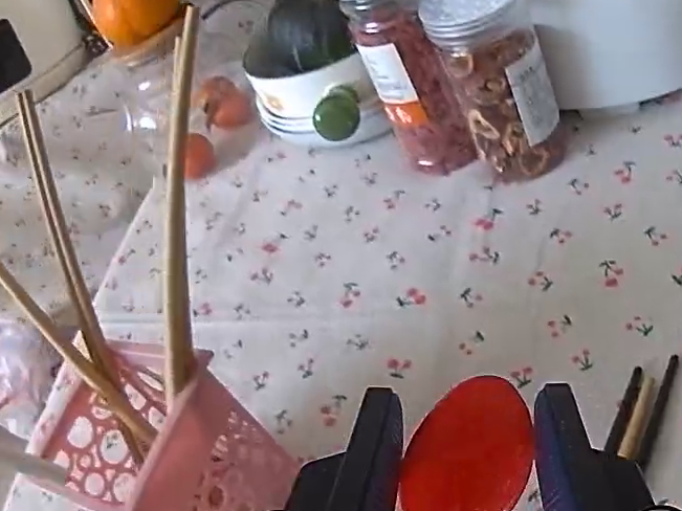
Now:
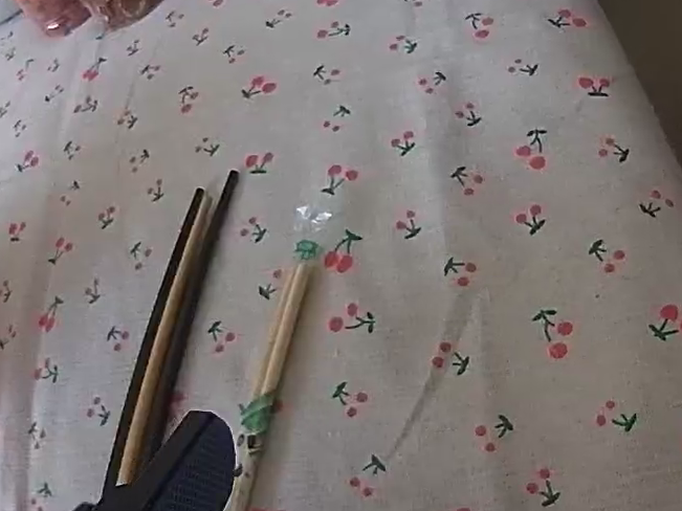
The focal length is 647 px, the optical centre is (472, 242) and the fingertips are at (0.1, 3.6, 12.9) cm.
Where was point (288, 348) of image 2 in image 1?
out of view
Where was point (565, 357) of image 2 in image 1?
out of view
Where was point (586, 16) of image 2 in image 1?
out of view
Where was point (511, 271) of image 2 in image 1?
out of view
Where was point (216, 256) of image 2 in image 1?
[661, 437]
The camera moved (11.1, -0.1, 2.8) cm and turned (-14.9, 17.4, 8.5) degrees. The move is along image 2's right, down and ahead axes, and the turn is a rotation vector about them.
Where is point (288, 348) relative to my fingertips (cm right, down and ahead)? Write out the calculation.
Match in image 1: out of view, so can't triangulate
Depth ≈ 23.3 cm
Right of the camera ≈ -6.9 cm
Down from the camera ≈ 4.0 cm
From the fingertips = (right, down, depth) - fingertips = (-6.9, 4.0, 23.3) - (0.1, 3.6, 12.9) = (-7.0, 0.4, 10.4) cm
Between the fingers? no
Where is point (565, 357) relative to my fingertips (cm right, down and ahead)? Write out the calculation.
Match in image 1: out of view, so can't triangulate
Depth ≈ 21.4 cm
Right of the camera = (x - centre x) · depth / focal length = (565 - 472) · 21.4 / 647 = 3.1 cm
Down from the camera = (y - centre y) · depth / focal length = (357 - 242) · 21.4 / 647 = 3.8 cm
From the fingertips = (right, down, depth) - fingertips = (3.1, 3.8, 21.4) - (0.1, 3.6, 12.9) = (3.0, 0.2, 8.5) cm
Between the fingers? no
